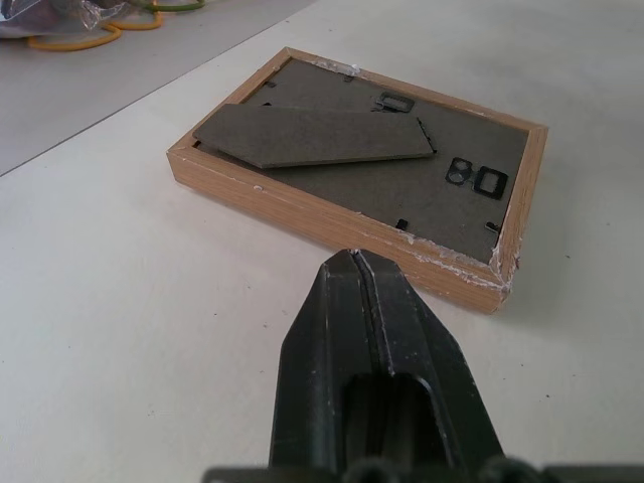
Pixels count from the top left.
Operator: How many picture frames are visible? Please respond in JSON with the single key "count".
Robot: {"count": 1}
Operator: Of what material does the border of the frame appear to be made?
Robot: It appears to be made of light brown wood.
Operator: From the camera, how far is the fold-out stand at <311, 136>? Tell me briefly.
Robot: About 19.1 cm.
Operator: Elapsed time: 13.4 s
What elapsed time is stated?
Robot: 13.4 seconds
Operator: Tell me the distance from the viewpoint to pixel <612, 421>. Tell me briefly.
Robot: I'd estimate 14.2 cm.
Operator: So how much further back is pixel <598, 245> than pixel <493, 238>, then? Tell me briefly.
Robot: Estimated 2.8 cm.
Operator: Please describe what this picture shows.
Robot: A dark gripper points towards a wooden picture frame lying face down on a pale surface, with its dark backing and support flap visible.
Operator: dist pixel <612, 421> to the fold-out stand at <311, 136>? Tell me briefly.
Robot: roughly 16.7 cm
